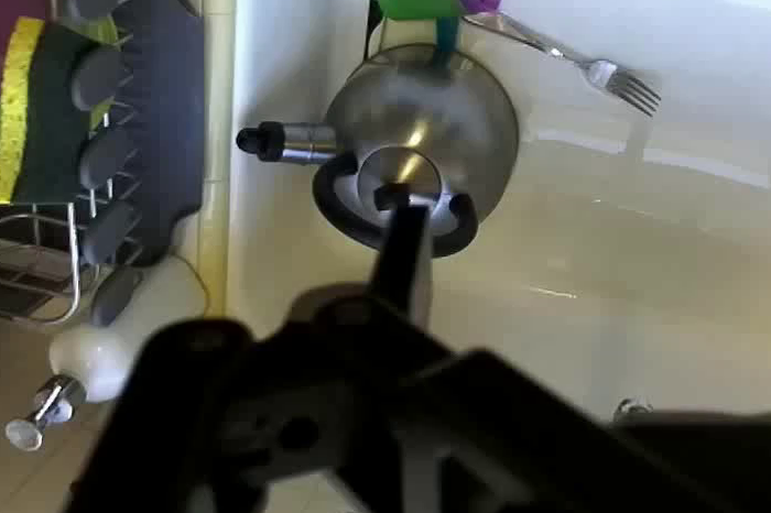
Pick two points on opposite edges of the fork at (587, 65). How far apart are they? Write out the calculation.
Real span ≈ 19.2 cm
Opposite edges: (483, 12), (659, 103)
Span in pixels = √((659 − 483)² + (103 − 12)²) = 198 px
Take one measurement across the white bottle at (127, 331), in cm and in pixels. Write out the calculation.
Real span ≈ 19.6 cm
Opposite edges: (5, 430), (196, 277)
Span in pixels = √((196 − 5)² + (430 − 277)²) = 245 px
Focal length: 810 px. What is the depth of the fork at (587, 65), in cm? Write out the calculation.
Depth = focal length × real span ÷ span in pixels = 810 × 19.2 ÷ 198 = 78.5 cm
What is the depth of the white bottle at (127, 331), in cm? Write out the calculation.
Depth = focal length × real span ÷ span in pixels = 810 × 19.6 ÷ 245 = 64.8 cm
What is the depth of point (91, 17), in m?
0.529
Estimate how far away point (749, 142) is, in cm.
78.4
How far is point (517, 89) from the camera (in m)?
0.807
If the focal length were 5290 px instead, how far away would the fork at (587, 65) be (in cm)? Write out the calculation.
Depth = focal length × real span ÷ span in pixels = 5290 × 19.2 ÷ 198 = 513.0 cm
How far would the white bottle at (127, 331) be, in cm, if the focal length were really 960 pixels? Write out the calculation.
Depth = focal length × real span ÷ span in pixels = 960 × 19.6 ÷ 245 = 76.8 cm
